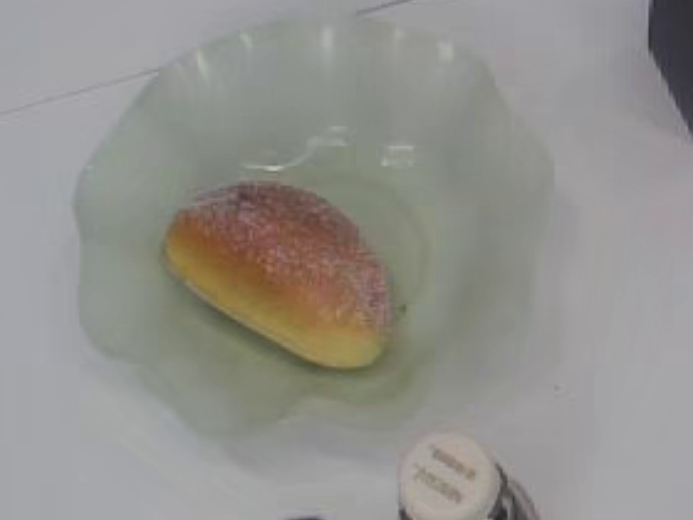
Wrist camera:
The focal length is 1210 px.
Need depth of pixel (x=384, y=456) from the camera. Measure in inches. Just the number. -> 22
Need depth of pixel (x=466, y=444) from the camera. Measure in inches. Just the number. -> 15
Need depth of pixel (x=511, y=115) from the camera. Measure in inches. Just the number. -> 23
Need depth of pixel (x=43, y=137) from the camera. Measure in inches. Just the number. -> 26
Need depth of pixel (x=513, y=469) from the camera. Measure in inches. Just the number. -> 22
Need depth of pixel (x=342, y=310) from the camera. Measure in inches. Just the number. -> 21
